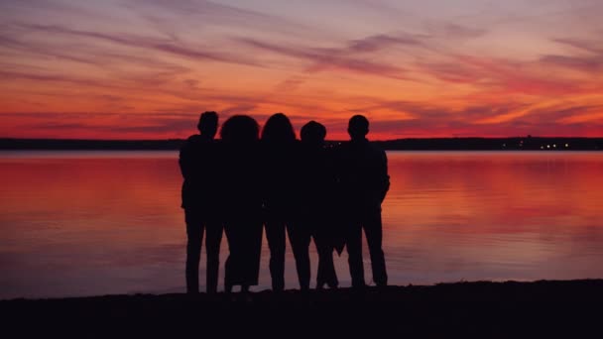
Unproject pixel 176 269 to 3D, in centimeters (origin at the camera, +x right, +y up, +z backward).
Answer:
(-286, -227, -1491)

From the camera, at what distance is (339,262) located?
49.4 feet

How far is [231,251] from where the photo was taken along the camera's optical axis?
7859 mm

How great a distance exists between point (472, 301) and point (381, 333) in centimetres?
156

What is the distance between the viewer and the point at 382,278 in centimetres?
856

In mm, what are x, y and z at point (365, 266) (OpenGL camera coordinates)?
(1454, -2197, -14867)

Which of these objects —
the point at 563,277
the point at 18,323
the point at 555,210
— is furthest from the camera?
the point at 555,210

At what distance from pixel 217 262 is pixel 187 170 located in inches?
48.6

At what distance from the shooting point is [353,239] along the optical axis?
8422mm

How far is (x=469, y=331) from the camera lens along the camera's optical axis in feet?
19.6

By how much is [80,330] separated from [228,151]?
265 centimetres

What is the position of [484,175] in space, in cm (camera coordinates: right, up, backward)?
(1658, -58, -5928)

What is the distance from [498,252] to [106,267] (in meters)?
9.94

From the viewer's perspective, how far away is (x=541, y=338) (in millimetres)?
5797

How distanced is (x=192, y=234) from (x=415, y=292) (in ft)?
8.77

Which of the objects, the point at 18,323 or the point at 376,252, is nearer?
the point at 18,323

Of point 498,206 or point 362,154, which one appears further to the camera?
point 498,206

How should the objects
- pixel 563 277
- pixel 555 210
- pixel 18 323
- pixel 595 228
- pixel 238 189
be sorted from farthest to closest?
pixel 555 210 > pixel 595 228 > pixel 563 277 > pixel 238 189 > pixel 18 323

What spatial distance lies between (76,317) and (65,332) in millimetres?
454

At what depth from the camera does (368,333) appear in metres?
5.89

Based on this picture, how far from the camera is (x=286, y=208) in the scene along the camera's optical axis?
7.73 metres

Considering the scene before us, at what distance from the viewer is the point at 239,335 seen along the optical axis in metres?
5.84

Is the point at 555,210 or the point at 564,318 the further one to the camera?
the point at 555,210
